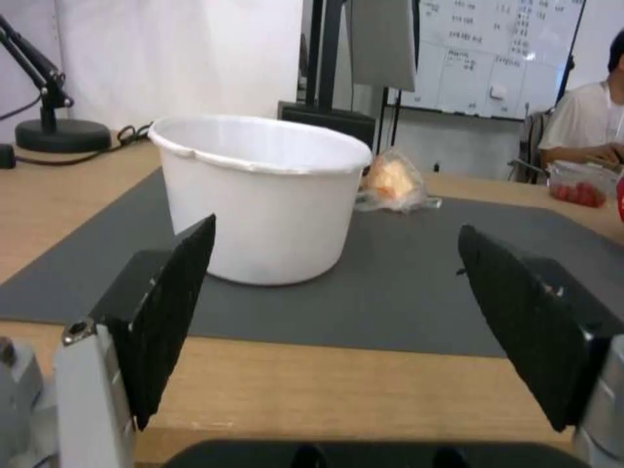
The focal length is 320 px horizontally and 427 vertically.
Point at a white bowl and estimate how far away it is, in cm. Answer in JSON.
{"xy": [260, 194], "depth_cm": 24.9}
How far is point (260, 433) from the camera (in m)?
0.183
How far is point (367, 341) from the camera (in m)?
0.253
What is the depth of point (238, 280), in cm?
28.6
